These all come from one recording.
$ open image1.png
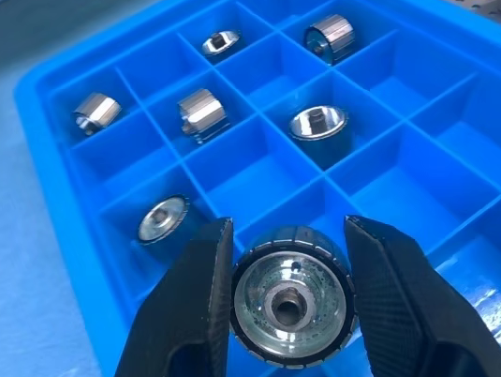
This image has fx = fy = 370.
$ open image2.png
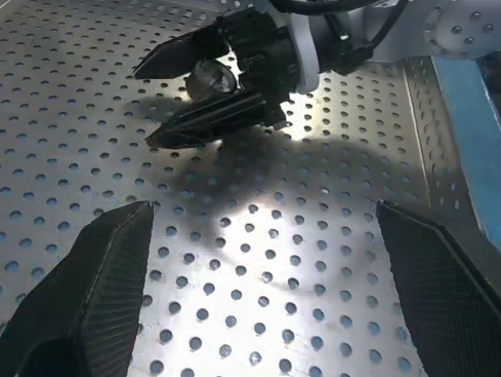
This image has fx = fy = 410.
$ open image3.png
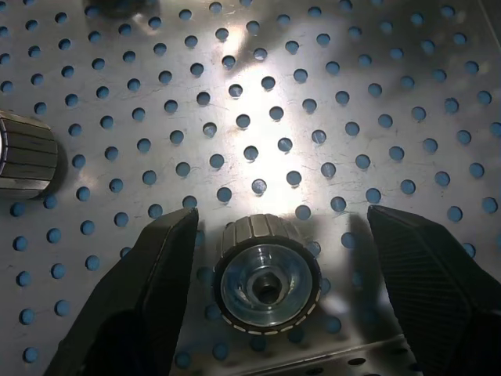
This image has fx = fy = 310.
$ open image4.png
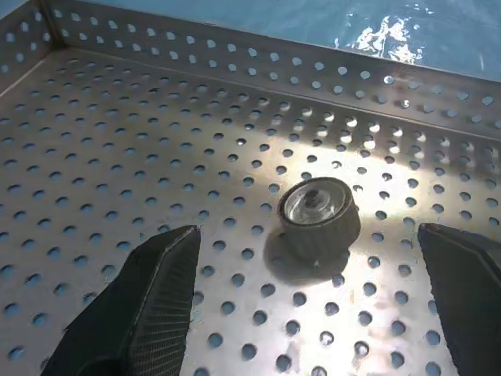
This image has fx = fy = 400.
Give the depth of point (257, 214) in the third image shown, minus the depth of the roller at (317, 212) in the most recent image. -5.3 cm
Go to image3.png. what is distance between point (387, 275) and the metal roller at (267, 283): ~3.7 cm
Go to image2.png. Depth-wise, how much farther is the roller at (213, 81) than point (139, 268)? ~19.1 cm
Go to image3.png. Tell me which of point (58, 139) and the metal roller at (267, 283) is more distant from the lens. point (58, 139)
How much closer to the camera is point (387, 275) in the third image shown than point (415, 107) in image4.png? 15.1 cm
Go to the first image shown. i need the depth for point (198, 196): ~20.0 cm
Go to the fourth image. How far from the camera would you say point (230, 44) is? ~26.7 cm
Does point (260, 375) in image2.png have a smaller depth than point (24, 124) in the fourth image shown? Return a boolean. true
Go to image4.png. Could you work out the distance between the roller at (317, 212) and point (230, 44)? ~14.7 cm
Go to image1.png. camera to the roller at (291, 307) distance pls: ~9.5 cm
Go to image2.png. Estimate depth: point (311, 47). ~24.4 cm
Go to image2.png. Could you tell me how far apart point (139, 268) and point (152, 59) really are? ~23.6 cm
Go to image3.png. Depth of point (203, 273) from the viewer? ~11.9 cm
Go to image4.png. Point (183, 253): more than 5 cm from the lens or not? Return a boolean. true
